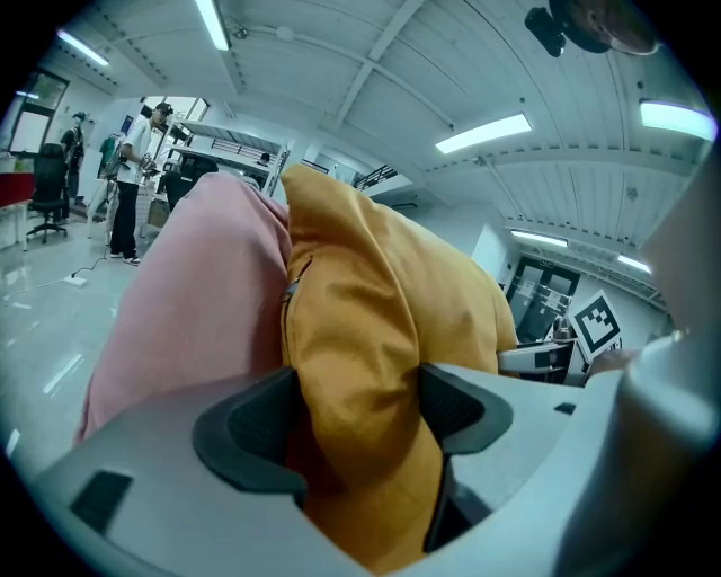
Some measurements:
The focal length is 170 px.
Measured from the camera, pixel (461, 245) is 132 in away.
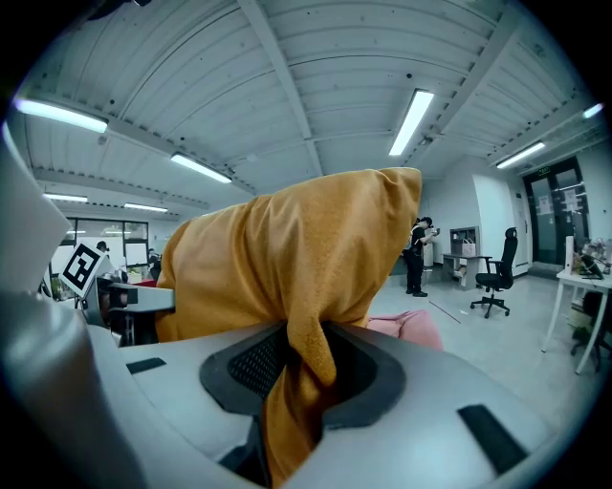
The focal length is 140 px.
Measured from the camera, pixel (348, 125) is 67 in away.
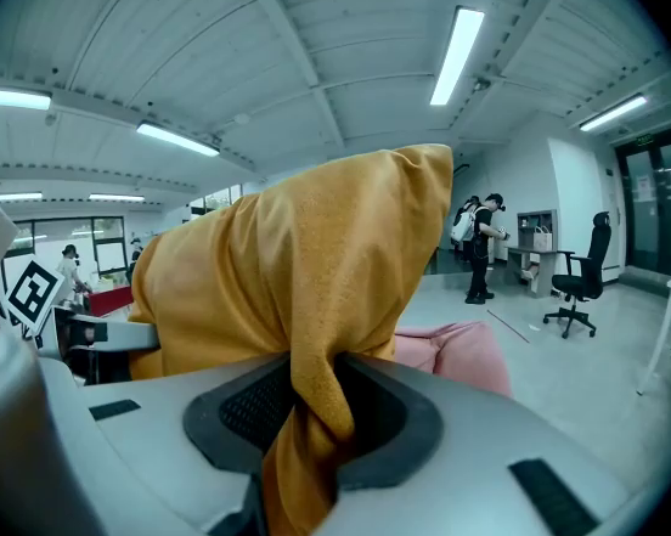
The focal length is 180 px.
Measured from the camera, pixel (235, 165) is 111 in away.
